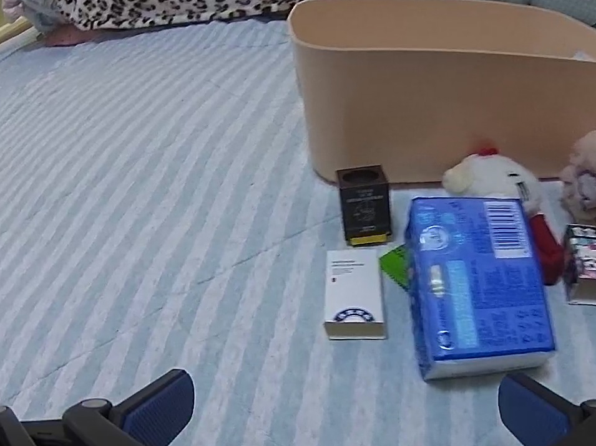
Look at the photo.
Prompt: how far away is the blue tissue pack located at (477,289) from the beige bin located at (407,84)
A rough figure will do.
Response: 15cm

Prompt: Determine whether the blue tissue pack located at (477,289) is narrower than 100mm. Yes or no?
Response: yes

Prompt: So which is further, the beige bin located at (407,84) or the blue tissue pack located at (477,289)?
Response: the beige bin

